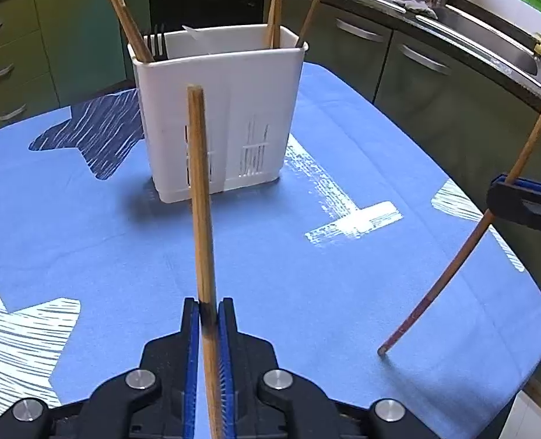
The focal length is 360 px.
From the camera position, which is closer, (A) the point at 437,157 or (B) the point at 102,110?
(B) the point at 102,110

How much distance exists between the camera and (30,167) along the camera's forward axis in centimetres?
37.0

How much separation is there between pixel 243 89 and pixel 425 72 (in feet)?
2.182

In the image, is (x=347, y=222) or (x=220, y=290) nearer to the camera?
(x=220, y=290)

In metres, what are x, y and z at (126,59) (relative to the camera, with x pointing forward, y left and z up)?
(1.623, 0.716, 0.846)

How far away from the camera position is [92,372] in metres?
0.236

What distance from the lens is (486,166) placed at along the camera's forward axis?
76.7cm

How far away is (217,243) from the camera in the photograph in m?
0.335

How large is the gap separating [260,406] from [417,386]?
0.253m

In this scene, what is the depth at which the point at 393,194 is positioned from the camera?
414 mm

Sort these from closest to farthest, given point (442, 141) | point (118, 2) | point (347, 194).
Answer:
point (118, 2) → point (347, 194) → point (442, 141)

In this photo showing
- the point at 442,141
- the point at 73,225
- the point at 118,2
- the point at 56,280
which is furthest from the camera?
the point at 442,141

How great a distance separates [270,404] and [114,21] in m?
1.850

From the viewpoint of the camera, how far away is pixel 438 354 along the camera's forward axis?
0.943 ft

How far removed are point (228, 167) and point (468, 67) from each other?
2.164 ft

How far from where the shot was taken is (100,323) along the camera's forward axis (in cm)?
26.5

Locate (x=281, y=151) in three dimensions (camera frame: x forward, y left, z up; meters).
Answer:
(0.367, -0.012, 0.070)

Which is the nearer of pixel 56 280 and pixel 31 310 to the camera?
pixel 31 310

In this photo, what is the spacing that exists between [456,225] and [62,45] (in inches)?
66.06

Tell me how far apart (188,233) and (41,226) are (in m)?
0.159

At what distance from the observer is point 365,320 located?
0.303 metres

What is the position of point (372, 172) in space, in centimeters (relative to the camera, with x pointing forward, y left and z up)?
(43.5, -12.9, 5.9)

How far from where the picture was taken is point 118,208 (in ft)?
1.135
